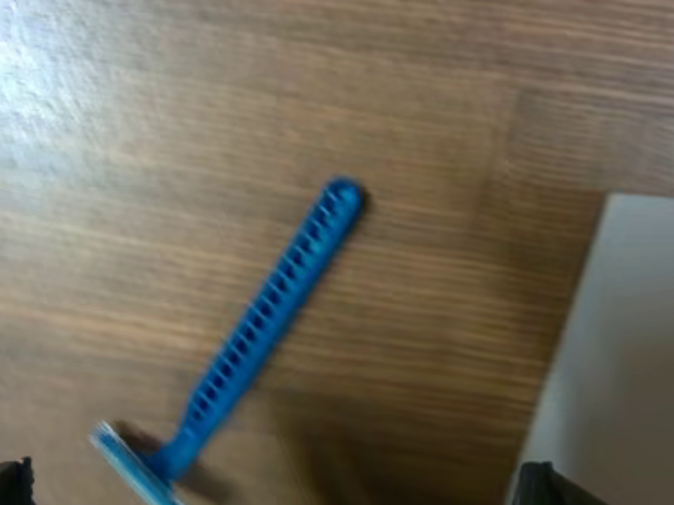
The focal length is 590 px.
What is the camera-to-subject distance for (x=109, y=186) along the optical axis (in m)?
0.174

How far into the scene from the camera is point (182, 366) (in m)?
0.183

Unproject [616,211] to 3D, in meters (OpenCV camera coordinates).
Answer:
(0.084, -0.012, 0.187)

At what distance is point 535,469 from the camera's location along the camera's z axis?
3.59 inches

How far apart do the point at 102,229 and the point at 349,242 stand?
76 millimetres

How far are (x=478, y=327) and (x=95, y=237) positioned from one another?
0.401ft

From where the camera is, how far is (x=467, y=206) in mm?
183

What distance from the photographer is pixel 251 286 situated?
0.181 m

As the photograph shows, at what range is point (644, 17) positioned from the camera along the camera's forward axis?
18.0 centimetres

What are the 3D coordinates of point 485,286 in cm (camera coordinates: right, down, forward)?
(4.5, 1.1, 18.7)

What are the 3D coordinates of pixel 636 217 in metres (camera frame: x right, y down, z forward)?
(0.090, -0.010, 0.188)

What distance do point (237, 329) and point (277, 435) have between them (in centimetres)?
3.8

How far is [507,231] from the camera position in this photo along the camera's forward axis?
18.5cm

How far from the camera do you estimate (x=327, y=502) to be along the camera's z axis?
19.4 centimetres

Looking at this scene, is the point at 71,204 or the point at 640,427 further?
the point at 640,427

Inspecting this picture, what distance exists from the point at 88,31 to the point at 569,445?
0.647 ft

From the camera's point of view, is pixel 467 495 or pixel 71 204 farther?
pixel 467 495

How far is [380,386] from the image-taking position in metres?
0.189

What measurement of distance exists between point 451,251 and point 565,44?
67 mm
